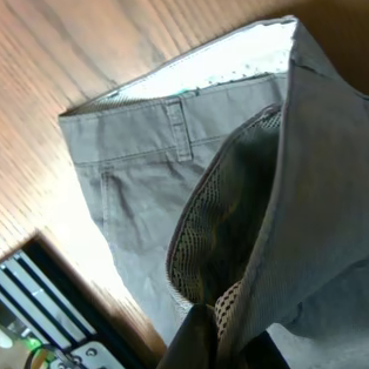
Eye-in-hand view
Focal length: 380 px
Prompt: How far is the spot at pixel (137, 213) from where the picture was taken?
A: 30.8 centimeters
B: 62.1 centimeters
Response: A

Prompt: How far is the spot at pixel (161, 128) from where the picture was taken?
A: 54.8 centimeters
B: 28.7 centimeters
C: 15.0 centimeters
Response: B

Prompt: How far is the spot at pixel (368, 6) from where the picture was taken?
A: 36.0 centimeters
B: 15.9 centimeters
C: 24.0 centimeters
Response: C

